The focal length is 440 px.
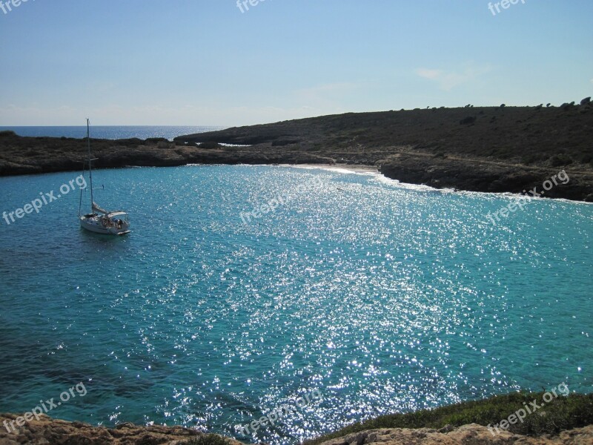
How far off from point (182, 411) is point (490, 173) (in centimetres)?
6544

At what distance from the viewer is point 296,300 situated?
27781mm

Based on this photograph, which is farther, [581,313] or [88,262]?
[88,262]

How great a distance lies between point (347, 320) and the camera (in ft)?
82.0

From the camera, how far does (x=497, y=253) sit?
125 ft

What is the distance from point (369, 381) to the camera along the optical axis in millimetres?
19094

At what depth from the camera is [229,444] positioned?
12008 mm

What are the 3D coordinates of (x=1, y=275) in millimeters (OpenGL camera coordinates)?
(-21288, -3829, -31500)

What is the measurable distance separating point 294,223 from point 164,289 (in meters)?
22.6

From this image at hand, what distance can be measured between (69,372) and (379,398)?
1349 cm

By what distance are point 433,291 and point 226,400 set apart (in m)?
16.9

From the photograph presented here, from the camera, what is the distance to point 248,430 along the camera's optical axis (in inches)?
625

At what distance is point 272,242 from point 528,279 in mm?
21628

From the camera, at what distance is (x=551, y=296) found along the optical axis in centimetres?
2838

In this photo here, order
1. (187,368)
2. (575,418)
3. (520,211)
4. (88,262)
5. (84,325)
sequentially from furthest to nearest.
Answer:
(520,211) → (88,262) → (84,325) → (187,368) → (575,418)

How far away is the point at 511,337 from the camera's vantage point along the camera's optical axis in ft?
75.0

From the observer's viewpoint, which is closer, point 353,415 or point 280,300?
point 353,415

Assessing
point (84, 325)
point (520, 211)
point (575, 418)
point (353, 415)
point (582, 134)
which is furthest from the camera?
point (582, 134)

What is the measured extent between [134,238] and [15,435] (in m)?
32.9

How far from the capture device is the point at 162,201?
62125 mm

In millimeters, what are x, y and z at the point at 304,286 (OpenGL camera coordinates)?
(539, -4442, -30203)

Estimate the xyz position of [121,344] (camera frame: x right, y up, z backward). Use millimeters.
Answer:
(-8752, -6114, -21859)

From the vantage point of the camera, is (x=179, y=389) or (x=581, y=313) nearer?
(x=179, y=389)
